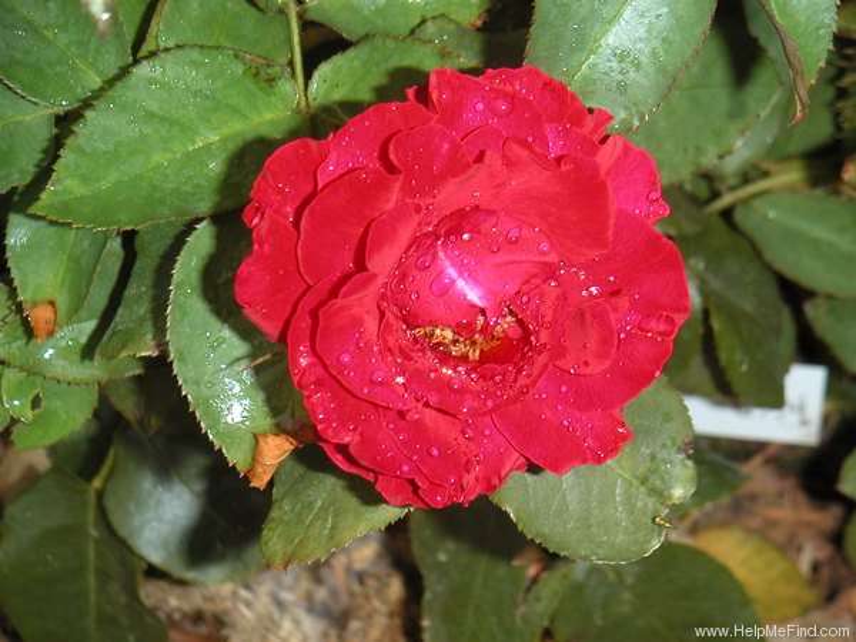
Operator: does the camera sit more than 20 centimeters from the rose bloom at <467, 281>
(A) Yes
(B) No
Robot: (A) Yes
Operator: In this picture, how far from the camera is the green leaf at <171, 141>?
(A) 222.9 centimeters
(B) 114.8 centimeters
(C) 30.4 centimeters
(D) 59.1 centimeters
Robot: (C) 30.4 centimeters
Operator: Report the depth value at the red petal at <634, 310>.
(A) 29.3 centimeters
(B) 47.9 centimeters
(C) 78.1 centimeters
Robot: (A) 29.3 centimeters
